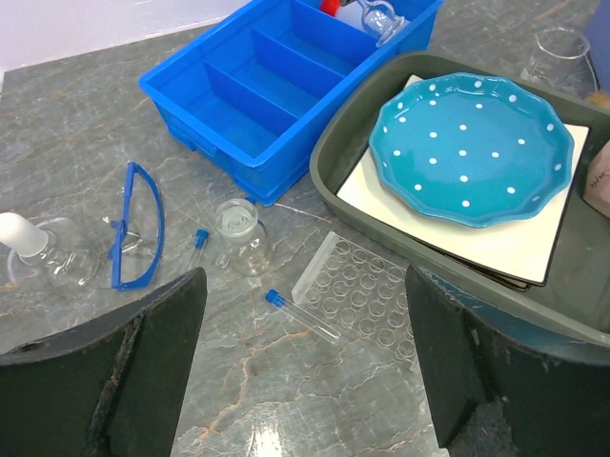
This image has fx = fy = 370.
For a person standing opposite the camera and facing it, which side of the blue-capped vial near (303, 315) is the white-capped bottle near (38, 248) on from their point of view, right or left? Right.
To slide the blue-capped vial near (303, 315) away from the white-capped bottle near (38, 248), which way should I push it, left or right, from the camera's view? Right.
